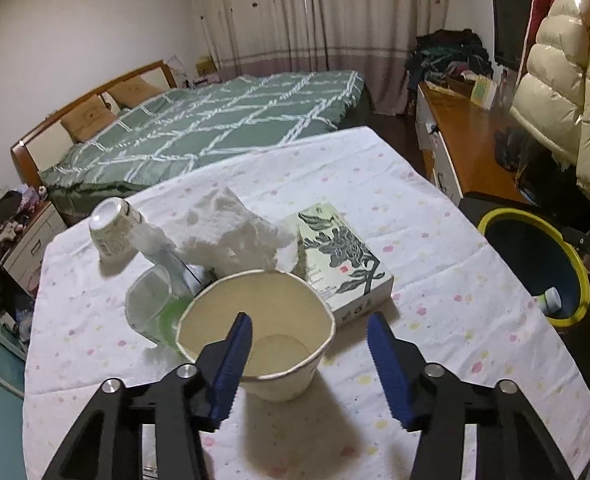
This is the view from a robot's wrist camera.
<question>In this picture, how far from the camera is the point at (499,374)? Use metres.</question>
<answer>0.15</answer>
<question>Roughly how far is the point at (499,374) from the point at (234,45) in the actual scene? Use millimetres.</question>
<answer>3568</answer>
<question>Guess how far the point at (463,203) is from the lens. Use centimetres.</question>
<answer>63</answer>
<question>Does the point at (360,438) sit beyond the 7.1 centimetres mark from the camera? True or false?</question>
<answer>true</answer>
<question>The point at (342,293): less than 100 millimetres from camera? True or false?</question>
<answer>false</answer>
